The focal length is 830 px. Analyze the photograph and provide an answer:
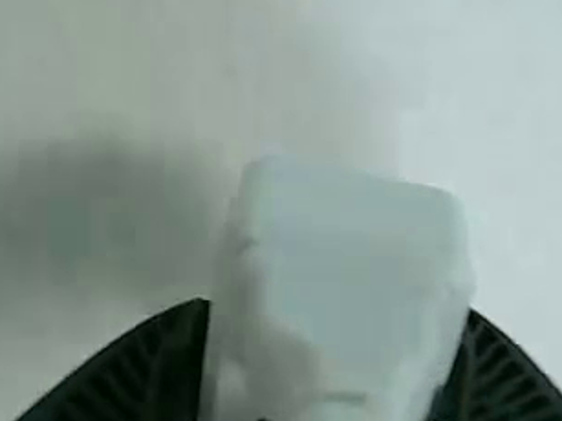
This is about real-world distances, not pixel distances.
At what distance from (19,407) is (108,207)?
1.52 inches

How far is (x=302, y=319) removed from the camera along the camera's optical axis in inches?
4.00

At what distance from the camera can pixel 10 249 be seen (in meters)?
0.146

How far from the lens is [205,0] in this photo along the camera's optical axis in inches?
6.13

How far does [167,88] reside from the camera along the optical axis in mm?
155

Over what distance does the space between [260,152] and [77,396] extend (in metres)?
0.069

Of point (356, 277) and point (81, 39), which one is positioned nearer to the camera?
point (356, 277)

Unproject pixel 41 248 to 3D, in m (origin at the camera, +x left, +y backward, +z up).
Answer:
(0.043, -0.148, -0.007)

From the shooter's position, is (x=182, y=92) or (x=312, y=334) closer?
(x=312, y=334)

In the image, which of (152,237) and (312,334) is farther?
(152,237)

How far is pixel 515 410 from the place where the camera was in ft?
0.341

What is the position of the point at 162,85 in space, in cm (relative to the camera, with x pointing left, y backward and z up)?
(2.2, -15.5, 2.3)

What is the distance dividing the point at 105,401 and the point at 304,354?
0.088ft

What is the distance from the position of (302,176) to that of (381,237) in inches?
0.59

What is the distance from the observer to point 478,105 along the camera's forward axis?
0.554 feet

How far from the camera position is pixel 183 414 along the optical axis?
0.118 metres

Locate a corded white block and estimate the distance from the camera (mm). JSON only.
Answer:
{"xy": [337, 246], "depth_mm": 109}

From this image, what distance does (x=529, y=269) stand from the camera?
0.566 ft
